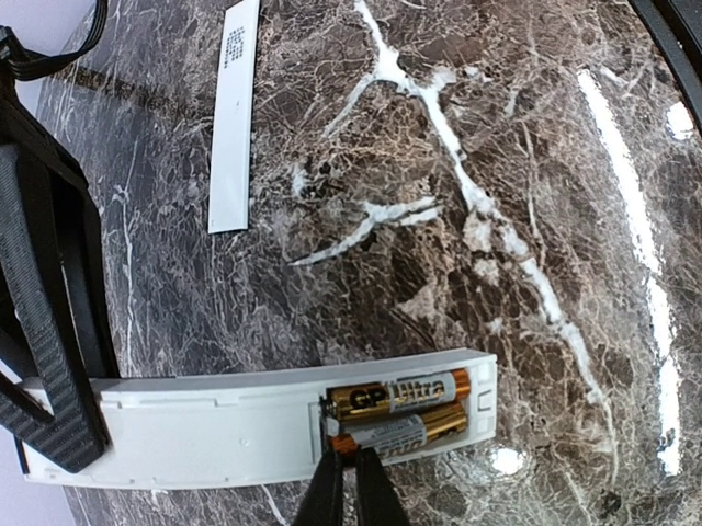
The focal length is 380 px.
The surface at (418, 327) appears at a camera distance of 0.142 m.
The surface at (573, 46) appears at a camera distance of 0.110 m.
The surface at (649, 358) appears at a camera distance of 0.097 m.
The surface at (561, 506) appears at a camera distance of 0.108 m.
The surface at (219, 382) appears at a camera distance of 0.092 m.
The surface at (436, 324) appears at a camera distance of 0.138 m.
